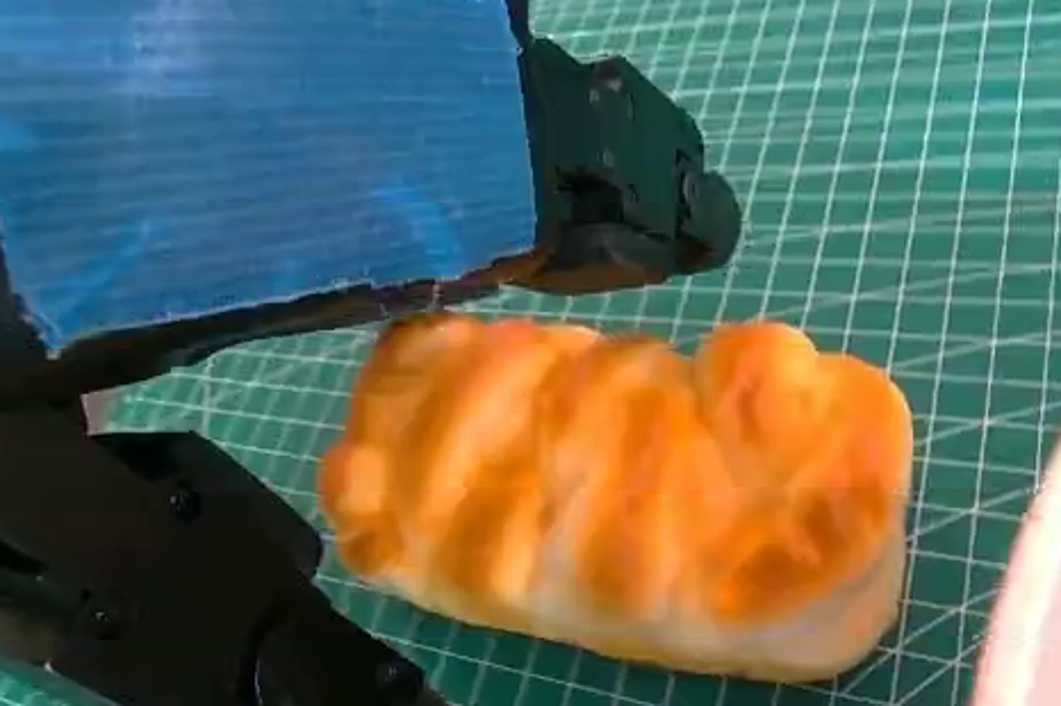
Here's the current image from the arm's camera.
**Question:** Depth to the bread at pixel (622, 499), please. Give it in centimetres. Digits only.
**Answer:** 14.4

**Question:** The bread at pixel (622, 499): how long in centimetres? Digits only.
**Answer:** 10.2

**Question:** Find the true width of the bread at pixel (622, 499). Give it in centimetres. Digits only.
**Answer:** 5.5

